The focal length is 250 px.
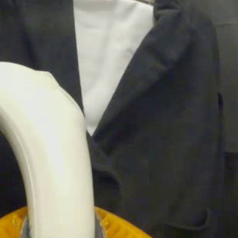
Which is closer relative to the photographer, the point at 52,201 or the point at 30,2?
the point at 52,201

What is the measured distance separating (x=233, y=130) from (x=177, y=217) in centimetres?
39.2

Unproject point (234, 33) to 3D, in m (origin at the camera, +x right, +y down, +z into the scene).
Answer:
(0.341, -0.267, 0.620)

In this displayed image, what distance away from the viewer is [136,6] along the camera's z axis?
0.28 metres

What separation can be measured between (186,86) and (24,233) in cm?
25.8

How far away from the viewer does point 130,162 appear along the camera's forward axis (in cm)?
25.6

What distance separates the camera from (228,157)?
58.9 cm

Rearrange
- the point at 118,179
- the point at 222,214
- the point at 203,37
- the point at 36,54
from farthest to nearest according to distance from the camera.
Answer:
the point at 222,214 > the point at 203,37 > the point at 118,179 > the point at 36,54

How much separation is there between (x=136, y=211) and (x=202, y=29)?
306mm

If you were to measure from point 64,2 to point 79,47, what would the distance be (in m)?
0.06

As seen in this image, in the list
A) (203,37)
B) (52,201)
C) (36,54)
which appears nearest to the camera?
(52,201)

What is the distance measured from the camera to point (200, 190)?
11.72 inches

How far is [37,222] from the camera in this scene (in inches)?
3.89

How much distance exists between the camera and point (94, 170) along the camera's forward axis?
22.4 centimetres

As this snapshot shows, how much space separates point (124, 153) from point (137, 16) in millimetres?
185

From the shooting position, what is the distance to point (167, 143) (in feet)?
0.91

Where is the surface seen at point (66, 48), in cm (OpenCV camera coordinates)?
(-4.7, -7.4, 22.0)

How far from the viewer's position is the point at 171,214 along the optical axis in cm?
27.0

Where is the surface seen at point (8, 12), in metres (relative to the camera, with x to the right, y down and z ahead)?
(-0.101, -0.118, 0.203)

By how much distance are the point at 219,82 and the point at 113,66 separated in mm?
192

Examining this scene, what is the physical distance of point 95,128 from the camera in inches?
9.55

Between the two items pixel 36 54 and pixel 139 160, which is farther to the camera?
pixel 139 160
